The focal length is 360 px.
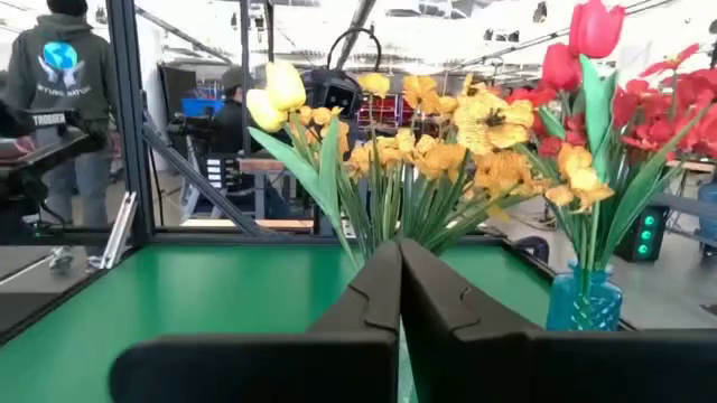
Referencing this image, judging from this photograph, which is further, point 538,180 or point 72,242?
point 72,242

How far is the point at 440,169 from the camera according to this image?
24.0 cm

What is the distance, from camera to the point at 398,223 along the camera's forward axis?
0.949 feet

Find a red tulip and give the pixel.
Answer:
[594,28]

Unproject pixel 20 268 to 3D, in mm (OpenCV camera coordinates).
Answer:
(-576, 115, 613)

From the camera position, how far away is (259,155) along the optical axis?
2.116 m

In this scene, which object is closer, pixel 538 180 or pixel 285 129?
pixel 538 180

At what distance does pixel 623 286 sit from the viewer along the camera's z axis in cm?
255.5

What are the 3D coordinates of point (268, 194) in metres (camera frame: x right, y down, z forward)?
(-0.511, -0.038, 2.074)

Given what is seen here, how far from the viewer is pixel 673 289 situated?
2.512 m

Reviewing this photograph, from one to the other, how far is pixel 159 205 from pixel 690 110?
2.709 feet

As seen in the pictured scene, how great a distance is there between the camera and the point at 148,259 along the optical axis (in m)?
0.661

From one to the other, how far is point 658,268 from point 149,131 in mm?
3648

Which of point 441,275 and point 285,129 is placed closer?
point 441,275

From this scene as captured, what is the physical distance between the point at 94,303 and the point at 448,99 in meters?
0.535

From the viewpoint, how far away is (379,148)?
30.1 cm

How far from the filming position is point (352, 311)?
6.4cm

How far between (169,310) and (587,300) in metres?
0.489
